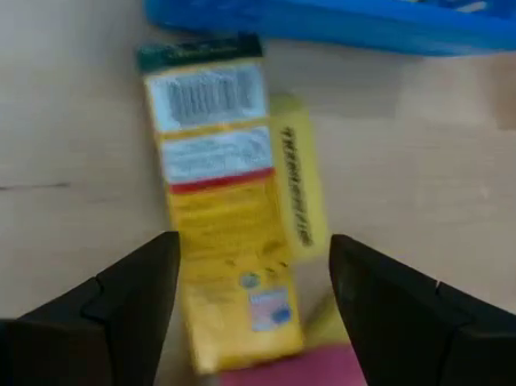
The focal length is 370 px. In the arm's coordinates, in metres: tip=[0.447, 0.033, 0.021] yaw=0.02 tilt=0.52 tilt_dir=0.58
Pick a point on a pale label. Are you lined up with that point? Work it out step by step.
Pale label: pixel (217, 154)
Where the gripper would land: (241, 243)
Gap right in the image ≈ -0.008 m
Gap up in the image ≈ 0.028 m
Image right, in the arm's axes = (cos(yaw), sin(yaw)) = (cos(0.02), sin(0.02)) = (1.000, 0.020)
Image up, in the arm's axes = (-sin(yaw), cos(yaw)) = (-0.020, 1.000)
Move = gap right × image right + gap up × image up = -0.008 × (1.000, 0.020) + 0.028 × (-0.020, 1.000) = (-0.009, 0.028) m
New position = tip + move = (0.447, 0.033) + (-0.009, 0.028) = (0.438, 0.061) m
Length of the move = √((-0.009)² + 0.028²) = 0.029 m
Lined up (within 0.02 m)? 0.029 ≥ 0.02, so no
